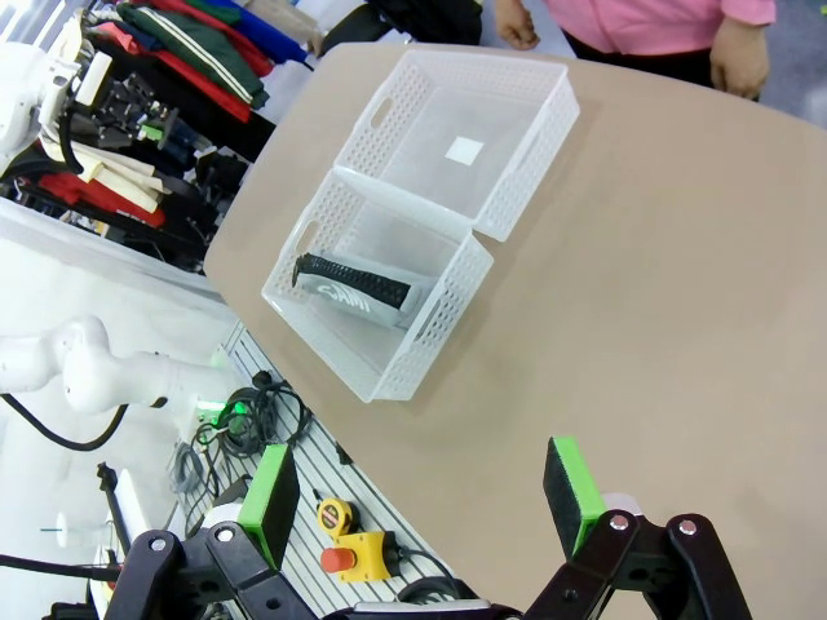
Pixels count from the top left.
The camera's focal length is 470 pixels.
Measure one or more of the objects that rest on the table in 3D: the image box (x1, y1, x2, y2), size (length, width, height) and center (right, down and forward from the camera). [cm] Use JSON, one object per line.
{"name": "white plastic basket", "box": [336, 50, 579, 240], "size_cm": [33.1, 22.8, 7.4], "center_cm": [3.6, -23.5, 59.0]}

